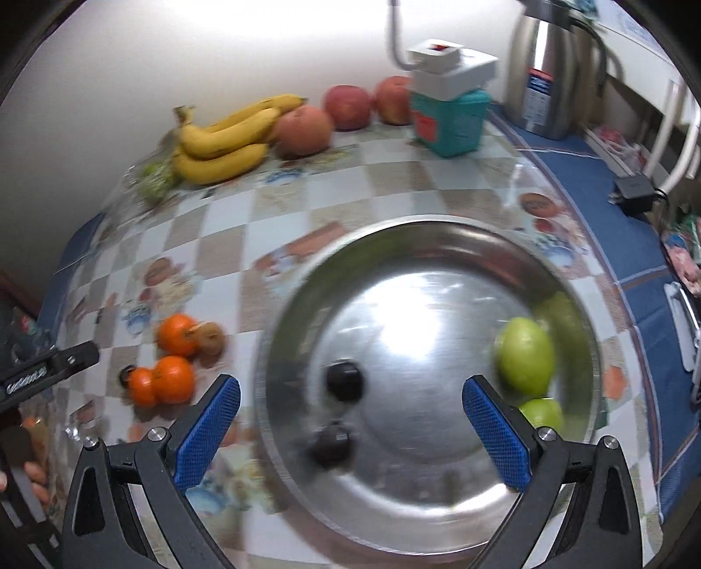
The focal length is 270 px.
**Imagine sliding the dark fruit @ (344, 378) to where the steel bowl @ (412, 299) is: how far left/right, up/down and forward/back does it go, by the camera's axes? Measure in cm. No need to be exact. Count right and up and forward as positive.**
(5, 5, 4)

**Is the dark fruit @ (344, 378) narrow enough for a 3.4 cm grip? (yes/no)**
Yes

